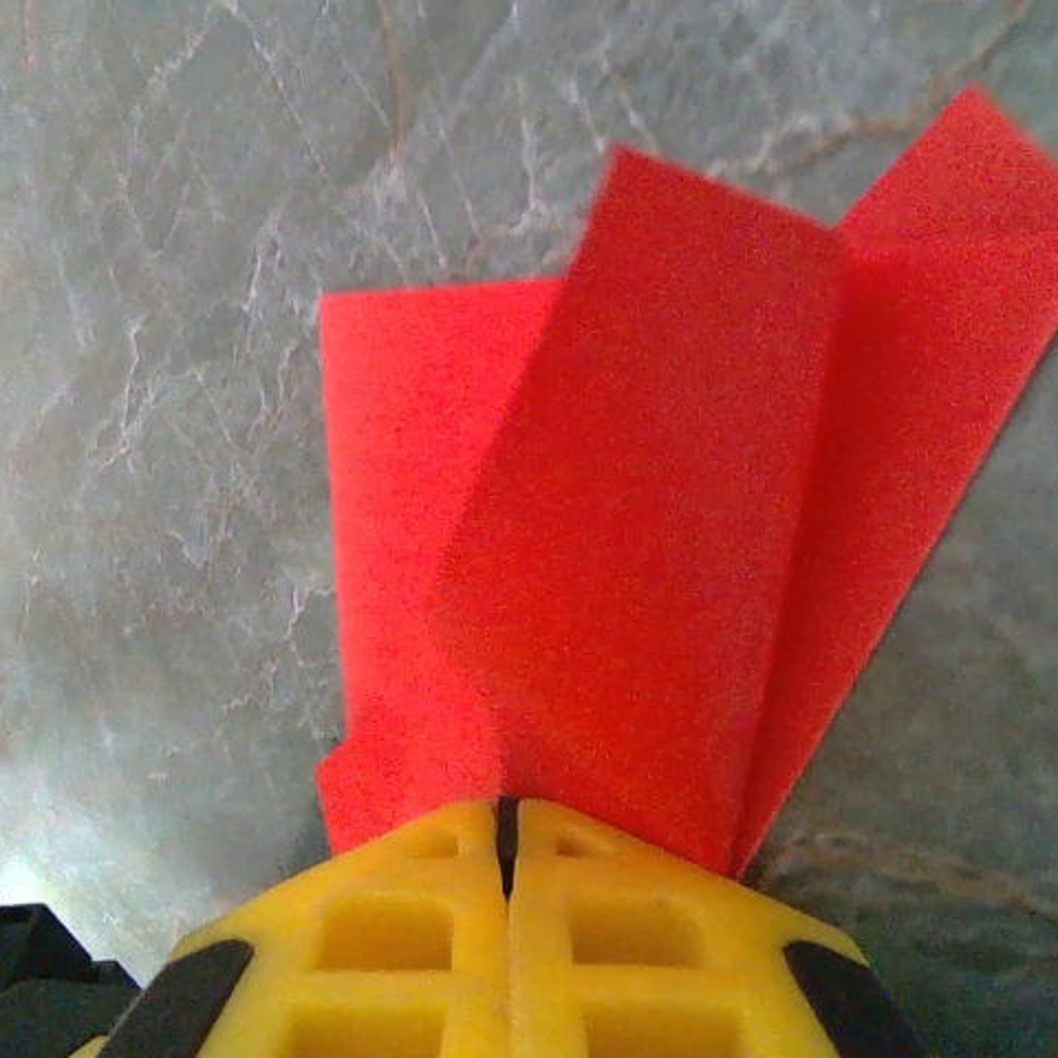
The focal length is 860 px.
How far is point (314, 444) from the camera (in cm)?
11.2
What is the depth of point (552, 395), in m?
0.078
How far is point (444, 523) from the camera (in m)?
0.094
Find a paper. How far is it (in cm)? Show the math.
Position in the image: (646, 490)
Edges: (714, 869), (717, 186)
Size in pixels = sqrt((717 - 714)^2 + (869 - 186)^2) = 683 px
Actual size: about 5.7 cm
Depth = focal length * actual size / size in pixels = 860 * 5.7 / 683 = 7.2 cm
